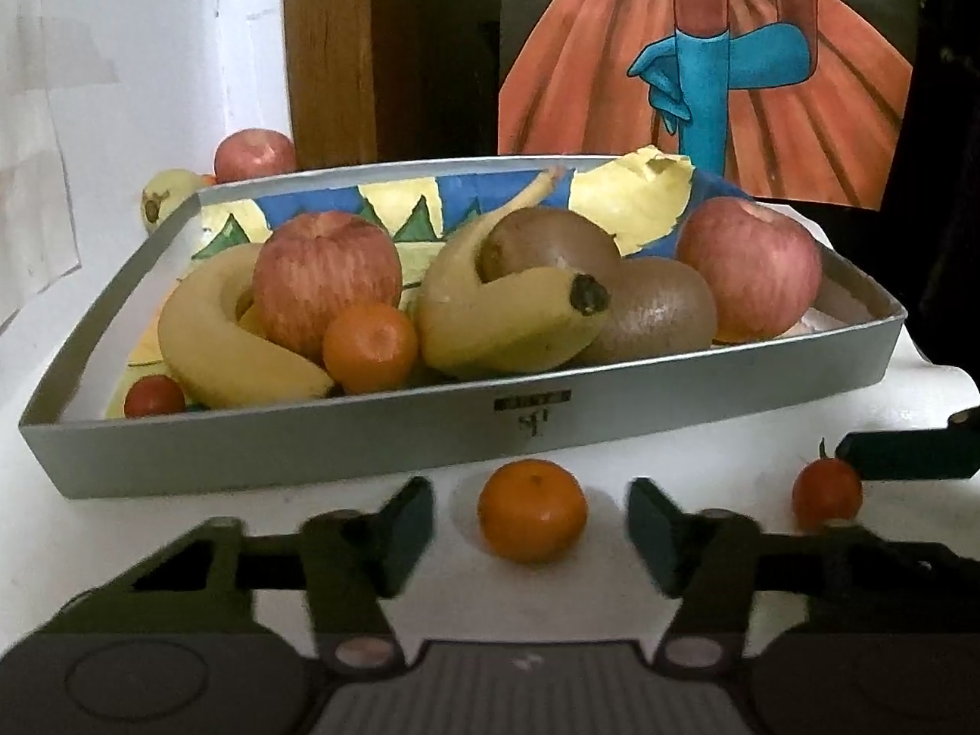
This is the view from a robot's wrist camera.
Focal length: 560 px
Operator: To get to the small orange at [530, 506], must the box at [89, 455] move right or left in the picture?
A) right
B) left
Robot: A)
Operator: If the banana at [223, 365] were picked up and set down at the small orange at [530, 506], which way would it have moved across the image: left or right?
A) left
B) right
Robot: B)
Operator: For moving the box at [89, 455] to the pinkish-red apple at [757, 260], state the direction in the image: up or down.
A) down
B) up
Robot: B)
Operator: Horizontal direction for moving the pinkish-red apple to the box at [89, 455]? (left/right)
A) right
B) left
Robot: B)
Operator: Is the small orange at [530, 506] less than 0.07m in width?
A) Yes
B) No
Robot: A)
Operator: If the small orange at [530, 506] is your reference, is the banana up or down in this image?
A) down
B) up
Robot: B)
